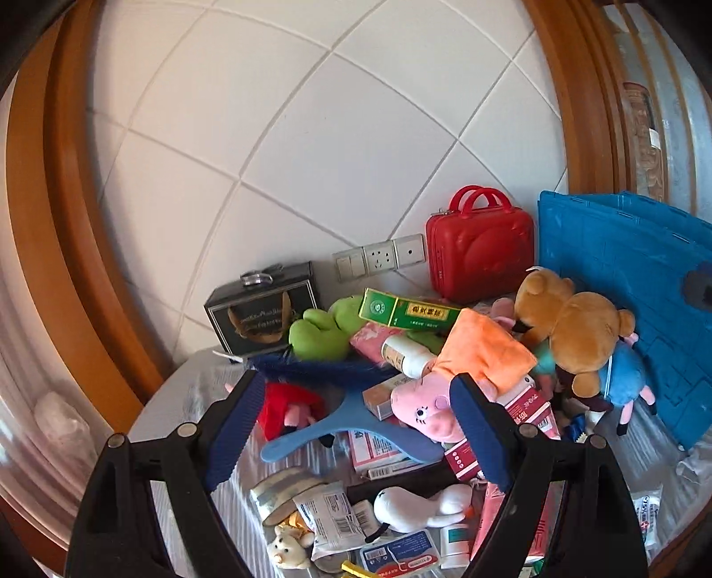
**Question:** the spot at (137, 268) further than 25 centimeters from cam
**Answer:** Yes

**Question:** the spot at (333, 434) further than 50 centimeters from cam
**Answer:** No

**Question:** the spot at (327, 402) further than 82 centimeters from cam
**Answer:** No

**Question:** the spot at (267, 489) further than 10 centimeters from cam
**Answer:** Yes

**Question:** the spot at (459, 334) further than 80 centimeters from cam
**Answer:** No

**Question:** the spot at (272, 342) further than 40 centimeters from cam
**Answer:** Yes

